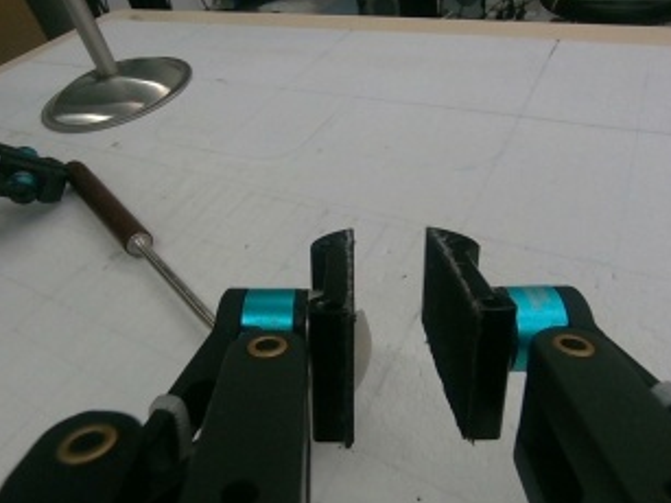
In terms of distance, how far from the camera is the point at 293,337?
2.78 inches

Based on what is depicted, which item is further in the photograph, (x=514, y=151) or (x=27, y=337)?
(x=514, y=151)

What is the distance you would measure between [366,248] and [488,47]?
261 mm

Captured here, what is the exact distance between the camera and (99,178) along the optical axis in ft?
1.170

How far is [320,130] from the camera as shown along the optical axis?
13.92 inches

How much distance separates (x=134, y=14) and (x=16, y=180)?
0.472m

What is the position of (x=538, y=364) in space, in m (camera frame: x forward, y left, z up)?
(0.067, -0.029, -0.016)

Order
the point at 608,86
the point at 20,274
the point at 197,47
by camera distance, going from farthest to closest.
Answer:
the point at 197,47 → the point at 608,86 → the point at 20,274

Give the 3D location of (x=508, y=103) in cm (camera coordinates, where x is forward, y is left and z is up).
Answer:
(33.8, -12.4, 10.6)

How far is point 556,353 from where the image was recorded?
0.066 meters

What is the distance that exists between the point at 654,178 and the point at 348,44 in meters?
0.306

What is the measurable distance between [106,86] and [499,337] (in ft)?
1.564

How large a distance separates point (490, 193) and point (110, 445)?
25.4 centimetres

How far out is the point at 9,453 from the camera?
0.203 metres

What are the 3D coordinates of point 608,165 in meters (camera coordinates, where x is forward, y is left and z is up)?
(0.274, -0.160, 0.050)

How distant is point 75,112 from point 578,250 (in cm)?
43.2

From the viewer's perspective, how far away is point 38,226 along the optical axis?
0.324m

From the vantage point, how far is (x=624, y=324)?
199 millimetres

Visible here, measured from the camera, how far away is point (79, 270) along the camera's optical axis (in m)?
0.283

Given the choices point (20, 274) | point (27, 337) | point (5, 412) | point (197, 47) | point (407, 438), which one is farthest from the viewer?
point (197, 47)

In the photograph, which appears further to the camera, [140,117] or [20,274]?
[140,117]

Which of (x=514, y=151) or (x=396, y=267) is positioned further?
(x=514, y=151)

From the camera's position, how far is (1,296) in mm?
278
